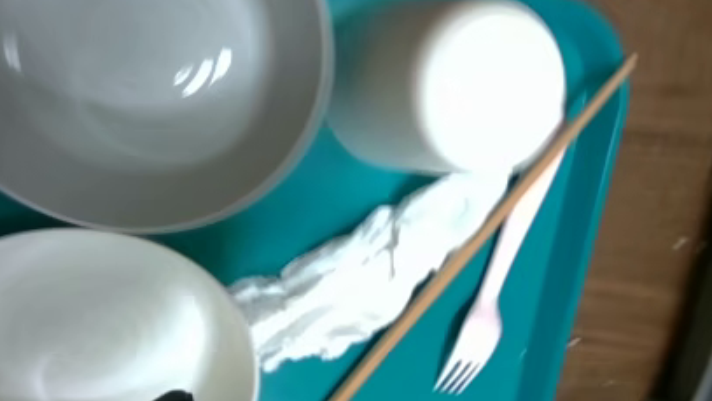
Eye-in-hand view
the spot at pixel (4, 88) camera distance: 20.3cm.
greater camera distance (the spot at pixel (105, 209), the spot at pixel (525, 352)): The spot at pixel (525, 352).
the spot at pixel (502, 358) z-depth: 31.0cm.
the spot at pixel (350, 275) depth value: 25.7cm.
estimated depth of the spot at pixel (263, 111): 23.3cm.
